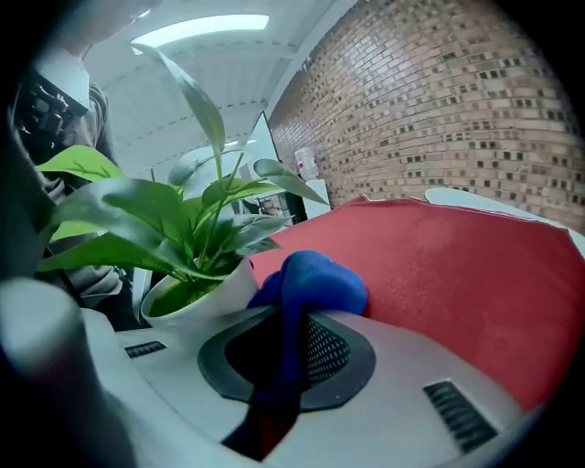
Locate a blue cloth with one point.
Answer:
(313, 281)

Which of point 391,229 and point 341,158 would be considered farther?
point 341,158

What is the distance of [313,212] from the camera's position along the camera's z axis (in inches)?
84.07

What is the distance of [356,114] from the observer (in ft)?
3.749

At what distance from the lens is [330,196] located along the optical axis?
2196 mm

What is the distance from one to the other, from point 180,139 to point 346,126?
13.805ft

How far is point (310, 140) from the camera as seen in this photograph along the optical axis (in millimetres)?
2007

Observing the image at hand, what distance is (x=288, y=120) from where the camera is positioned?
2.245 metres

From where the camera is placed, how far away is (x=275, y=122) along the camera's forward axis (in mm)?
2662

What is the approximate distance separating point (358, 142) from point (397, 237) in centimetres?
164.2

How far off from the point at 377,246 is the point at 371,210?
0.199 m

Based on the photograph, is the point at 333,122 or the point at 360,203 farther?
the point at 333,122

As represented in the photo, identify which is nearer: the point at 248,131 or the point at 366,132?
the point at 366,132

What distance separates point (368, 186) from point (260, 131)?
1527 millimetres

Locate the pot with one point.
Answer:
(199,297)

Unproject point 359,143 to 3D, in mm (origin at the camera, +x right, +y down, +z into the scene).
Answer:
(801, -1044, 1305)

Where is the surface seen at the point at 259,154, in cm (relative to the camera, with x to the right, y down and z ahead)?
(-45.5, -119.0, 187.0)

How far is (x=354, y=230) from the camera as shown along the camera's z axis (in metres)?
0.292

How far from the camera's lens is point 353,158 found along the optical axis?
1.487 meters
